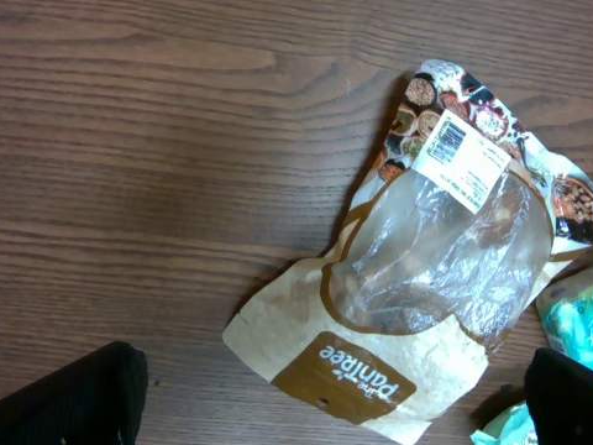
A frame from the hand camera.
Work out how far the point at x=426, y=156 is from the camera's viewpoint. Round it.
21cm

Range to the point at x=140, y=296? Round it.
27cm

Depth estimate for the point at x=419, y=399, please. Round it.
23cm

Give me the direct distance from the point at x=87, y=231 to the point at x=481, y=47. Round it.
28cm

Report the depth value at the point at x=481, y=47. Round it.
25cm

